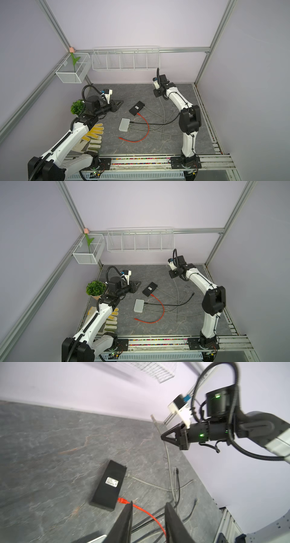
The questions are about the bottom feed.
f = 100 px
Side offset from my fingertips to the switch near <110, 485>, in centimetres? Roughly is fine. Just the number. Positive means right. -11
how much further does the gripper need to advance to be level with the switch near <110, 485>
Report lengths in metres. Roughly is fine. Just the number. 0.18
